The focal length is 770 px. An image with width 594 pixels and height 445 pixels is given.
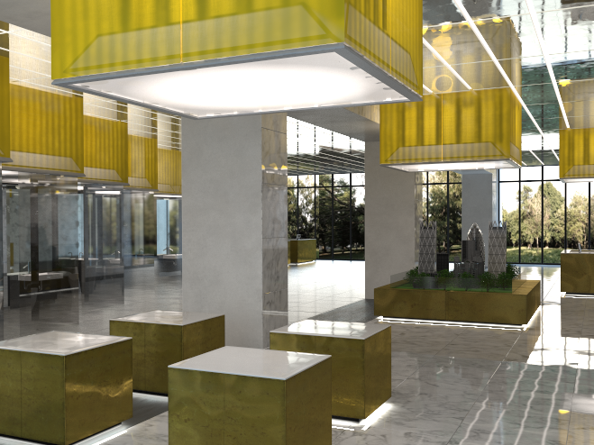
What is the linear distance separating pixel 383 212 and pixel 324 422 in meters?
19.1

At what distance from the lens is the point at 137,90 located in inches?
335

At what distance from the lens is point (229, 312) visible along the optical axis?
1436 centimetres

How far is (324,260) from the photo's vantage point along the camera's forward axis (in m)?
53.7

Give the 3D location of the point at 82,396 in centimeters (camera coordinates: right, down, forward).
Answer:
(-249, 207, 876)

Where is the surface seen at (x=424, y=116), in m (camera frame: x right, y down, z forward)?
(3.15, -2.71, 21.19)

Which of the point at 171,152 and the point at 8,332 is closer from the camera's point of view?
the point at 8,332

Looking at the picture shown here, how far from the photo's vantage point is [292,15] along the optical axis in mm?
6926

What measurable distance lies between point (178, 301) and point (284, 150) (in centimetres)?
1165

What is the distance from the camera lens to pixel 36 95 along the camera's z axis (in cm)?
1745

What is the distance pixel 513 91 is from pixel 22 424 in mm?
16305

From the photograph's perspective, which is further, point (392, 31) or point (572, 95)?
point (572, 95)

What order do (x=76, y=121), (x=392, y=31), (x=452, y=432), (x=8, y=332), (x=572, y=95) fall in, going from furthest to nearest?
1. (x=572, y=95)
2. (x=76, y=121)
3. (x=8, y=332)
4. (x=452, y=432)
5. (x=392, y=31)

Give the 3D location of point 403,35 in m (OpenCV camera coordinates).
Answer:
(1.12, -2.04, 8.99)

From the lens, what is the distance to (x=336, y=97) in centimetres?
964

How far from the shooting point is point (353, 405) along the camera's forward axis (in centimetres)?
1047

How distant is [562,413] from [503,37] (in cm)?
671

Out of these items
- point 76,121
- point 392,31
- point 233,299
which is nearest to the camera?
point 392,31

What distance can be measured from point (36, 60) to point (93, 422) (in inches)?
331

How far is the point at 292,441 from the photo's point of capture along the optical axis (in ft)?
25.5

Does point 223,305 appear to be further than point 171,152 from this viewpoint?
No

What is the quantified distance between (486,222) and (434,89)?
2930cm

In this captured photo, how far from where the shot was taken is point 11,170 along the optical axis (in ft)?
54.2
